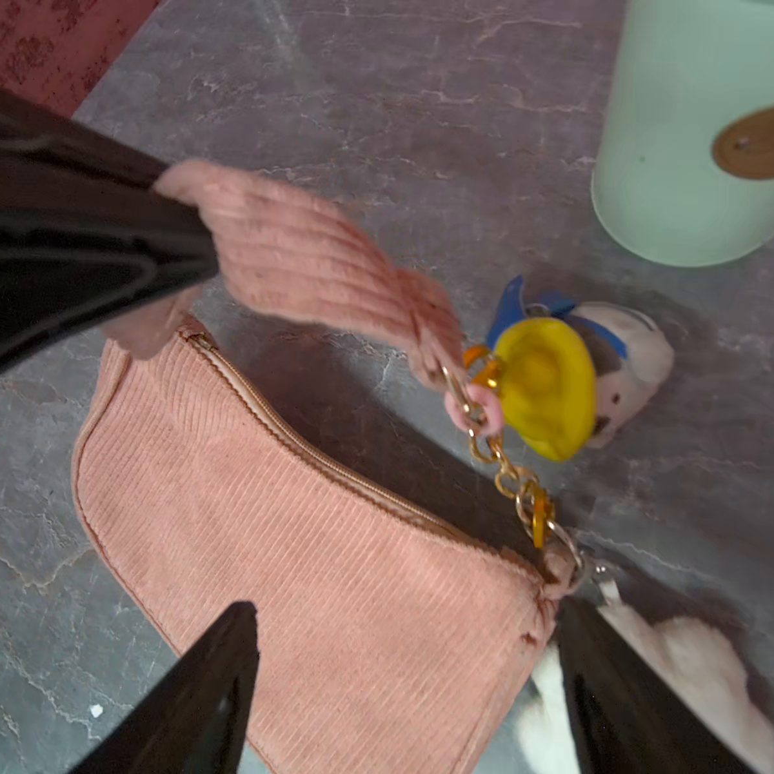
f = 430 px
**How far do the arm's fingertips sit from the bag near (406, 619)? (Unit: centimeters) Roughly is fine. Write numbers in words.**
eleven centimetres

